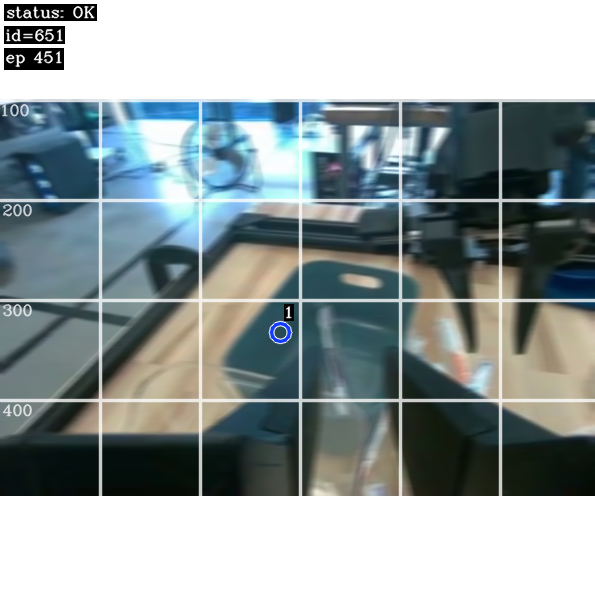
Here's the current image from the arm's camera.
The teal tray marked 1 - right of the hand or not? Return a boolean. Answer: False
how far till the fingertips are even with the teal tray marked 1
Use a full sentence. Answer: In the gripper's forward direction, the gap from the tips to the teal tray marked 1 measures 261 mm.
